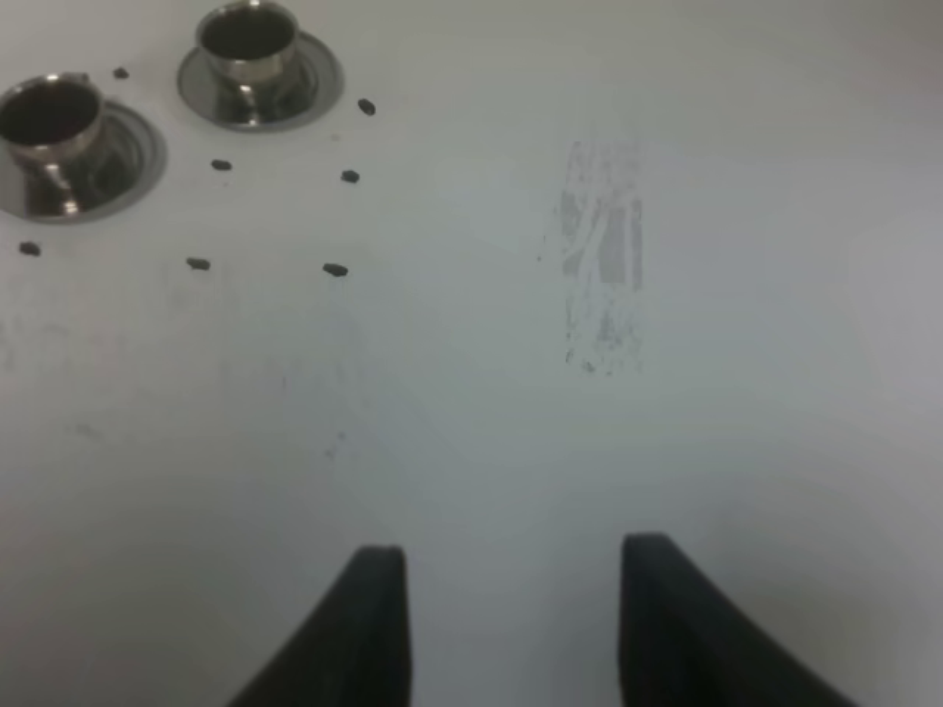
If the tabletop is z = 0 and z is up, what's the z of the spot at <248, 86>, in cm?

1.9 centimetres

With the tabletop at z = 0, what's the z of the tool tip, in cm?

23.9 centimetres

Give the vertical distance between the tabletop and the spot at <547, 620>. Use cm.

0.0 centimetres

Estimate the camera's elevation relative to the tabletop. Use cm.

35.5 centimetres

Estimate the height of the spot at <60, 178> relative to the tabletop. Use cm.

1.8 centimetres

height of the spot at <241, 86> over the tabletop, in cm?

1.9 centimetres

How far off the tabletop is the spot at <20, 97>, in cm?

3.6 centimetres

